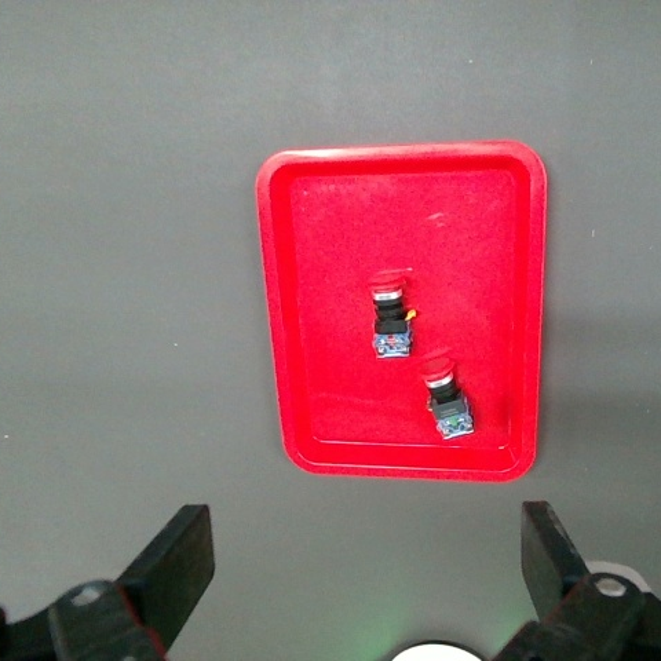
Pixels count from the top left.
Query: How far left or right of the fingertips is the red tray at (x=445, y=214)? No need to be exact.
Result: Right by 2 inches.
Query: Ignoring left-right and up-down, how far ahead of the fingers along the gripper's axis is the red tray? No need to be exact.
Result: ~14 inches.
Query: Looking at the wrist camera feed, what's the up/down separation between the red tray and the gripper's pointing line? No need to be exact.
Result: Up by 6 inches.
